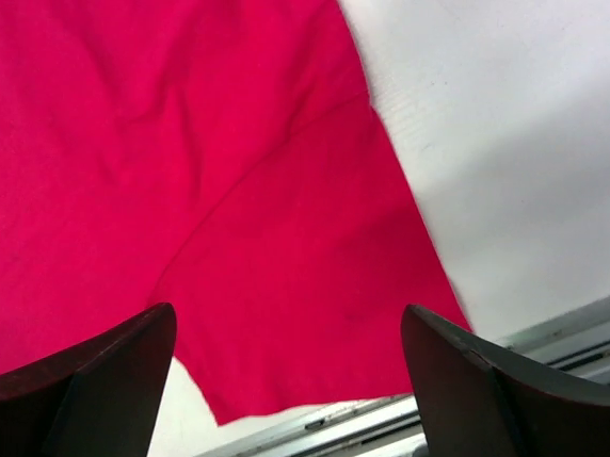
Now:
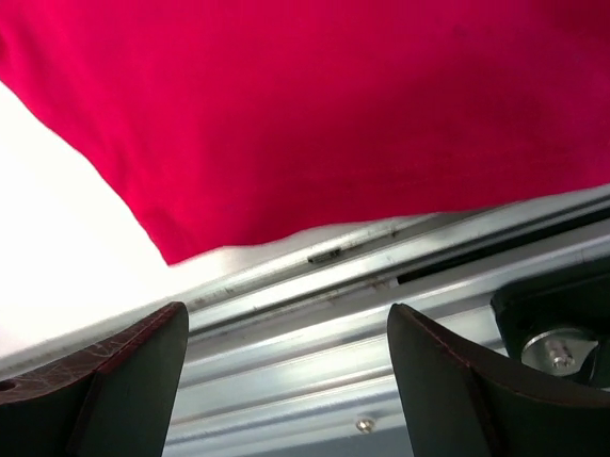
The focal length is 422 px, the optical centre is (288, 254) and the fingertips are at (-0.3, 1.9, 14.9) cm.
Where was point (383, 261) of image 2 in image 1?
[350, 429]
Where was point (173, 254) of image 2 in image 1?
[221, 418]
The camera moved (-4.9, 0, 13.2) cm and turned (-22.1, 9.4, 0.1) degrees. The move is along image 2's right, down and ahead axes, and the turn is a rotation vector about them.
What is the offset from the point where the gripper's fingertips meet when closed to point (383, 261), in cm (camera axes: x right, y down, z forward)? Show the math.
Same point in image 1: (350, 429)
Lens distortion: small
With the camera's turn undone = (350, 429) rotated by (22.1, -9.4, -0.1) degrees = (278, 256)
Parallax in x = 278 - 383 = -105 px
Pixels from centre = 278 - 288 = -10 px
Depth = (focal length * move right - pixels from centre * move ahead) / parallax = (422 * (-4.9) - (-10) * 13.2) / (-105) = (-2067.8 - (-132)) / (-105) = -1935.8 / (-105) = 18.4 cm
Right of the camera = (x - centre x) * depth / focal length = (383 - 288) * 18.4 / 422 = 4.1 cm
Down from the camera = (y - centre y) * depth / focal length = (261 - 254) * 18.4 / 422 = 0.3 cm
Offset = (right, down, depth) - fingertips = (4.1, 0.3, 18.4) - (-0.3, 1.9, 14.9) = (4.4, -1.6, 3.5) cm
Would closing now pinch that exact spot? no
